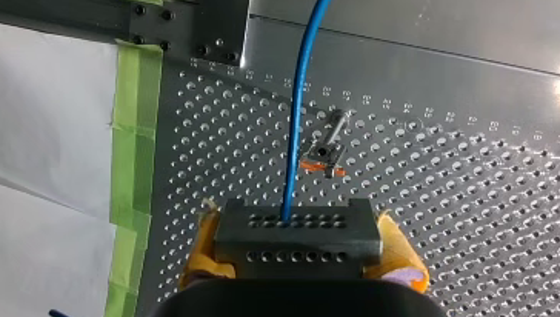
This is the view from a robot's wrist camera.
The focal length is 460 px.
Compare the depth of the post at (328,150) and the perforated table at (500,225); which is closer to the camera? post
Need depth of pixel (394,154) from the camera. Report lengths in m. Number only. 0.462
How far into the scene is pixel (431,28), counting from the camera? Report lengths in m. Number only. 0.419
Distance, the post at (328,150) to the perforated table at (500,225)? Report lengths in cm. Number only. 22.3
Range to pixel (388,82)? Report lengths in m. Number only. 0.442
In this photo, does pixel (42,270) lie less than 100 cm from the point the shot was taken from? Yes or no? yes
